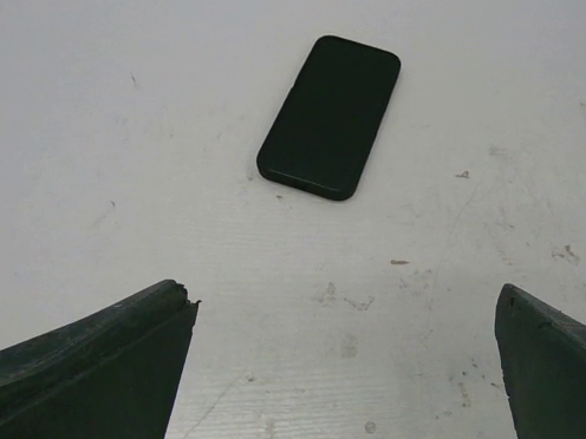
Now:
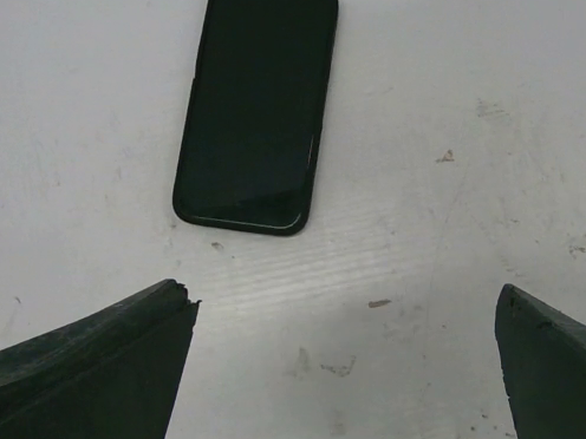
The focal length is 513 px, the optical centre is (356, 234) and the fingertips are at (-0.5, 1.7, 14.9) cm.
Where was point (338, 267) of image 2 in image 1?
[371, 231]
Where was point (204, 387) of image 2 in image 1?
[243, 296]
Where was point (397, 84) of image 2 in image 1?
[433, 124]
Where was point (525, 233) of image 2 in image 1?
[518, 235]
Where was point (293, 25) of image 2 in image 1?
[366, 74]
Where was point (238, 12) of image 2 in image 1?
[329, 60]
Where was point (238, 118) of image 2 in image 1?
[316, 118]
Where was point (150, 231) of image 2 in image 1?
[231, 179]
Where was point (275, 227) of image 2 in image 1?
[331, 188]
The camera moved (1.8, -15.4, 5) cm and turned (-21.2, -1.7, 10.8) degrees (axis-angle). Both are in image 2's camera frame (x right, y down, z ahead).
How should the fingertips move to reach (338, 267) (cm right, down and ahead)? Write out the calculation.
Same point in image 1: (371, 231)
Lens distortion: small
Without the rotation = (371, 231) rotated by (21.2, 1.7, -10.8) degrees = (368, 28)
Disparity in y = 28 − 267 = -239 px
Pixels from centre = 28 − 234 = -206 px
Depth = (focal length × move down − pixels from centre × move ahead) / disparity = (513 × (-15.4) − (-206) × 5) / (-239) = (-7900.2 − (-1030)) / (-239) = -6870.2 / (-239) = 28.7 cm
Right of the camera = (x − centre x) × depth / focal length = (338 − 356) × 28.7 / 513 = -1.0 cm
Down from the camera = (y − centre y) × depth / focal length = (267 − 234) × 28.7 / 513 = 1.8 cm
From the fingertips = (right, down, depth) − fingertips = (-1.0, 1.8, 28.7) − (-0.5, 1.7, 14.9) = (-0.5, 0.1, 13.8) cm
Between the fingers? no
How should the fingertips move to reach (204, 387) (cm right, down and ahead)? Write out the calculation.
Same point in image 1: (243, 296)
Lens distortion: small
Without the rotation = (243, 296) rotated by (21.2, 1.7, -10.8) degrees = (253, 124)
Disparity in y = 124 − 387 = -263 px
Pixels from centre = 124 − 234 = -110 px
Depth = (focal length × move down − pixels from centre × move ahead) / disparity = (513 × (-15.4) − (-110) × 5) / (-263) = (-7900.2 − (-550)) / (-263) = -7350.2 / (-263) = 27.9 cm
Right of the camera = (x − centre x) × depth / focal length = (204 − 356) × 27.9 / 513 = -8.3 cm
Down from the camera = (y − centre y) × depth / focal length = (387 − 234) × 27.9 / 513 = 8.3 cm
From the fingertips = (right, down, depth) − fingertips = (-8.3, 8.3, 27.9) − (-0.5, 1.7, 14.9) = (-7.8, 6.6, 13.0) cm
Between the fingers? no
